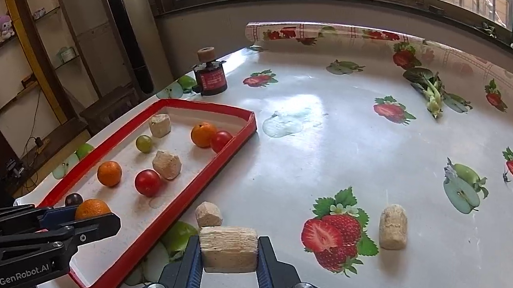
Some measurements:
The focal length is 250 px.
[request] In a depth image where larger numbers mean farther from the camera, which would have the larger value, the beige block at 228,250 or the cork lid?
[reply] The cork lid.
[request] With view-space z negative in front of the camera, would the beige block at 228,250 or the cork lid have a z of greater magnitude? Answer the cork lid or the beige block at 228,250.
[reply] The cork lid.
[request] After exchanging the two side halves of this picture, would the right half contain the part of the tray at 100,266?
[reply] Yes.
